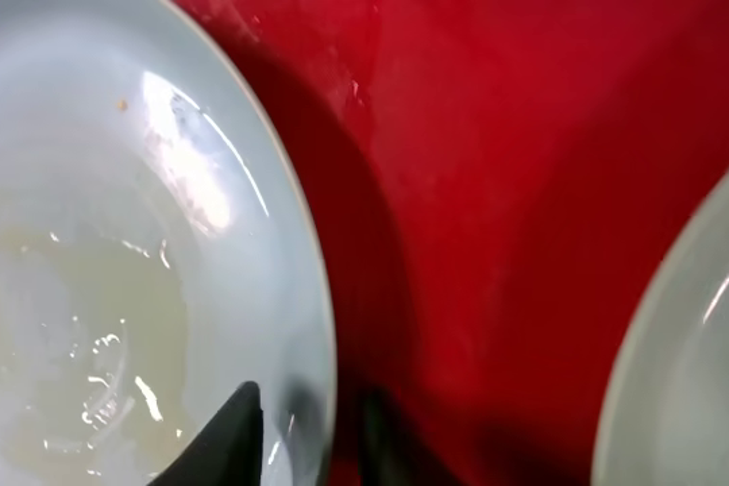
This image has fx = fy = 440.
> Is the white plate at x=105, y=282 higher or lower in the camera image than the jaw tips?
higher
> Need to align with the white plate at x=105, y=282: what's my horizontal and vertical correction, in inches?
2.2 to the left, 0.5 up
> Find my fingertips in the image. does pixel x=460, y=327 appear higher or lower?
higher
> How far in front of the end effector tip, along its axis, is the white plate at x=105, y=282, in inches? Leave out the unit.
1.2
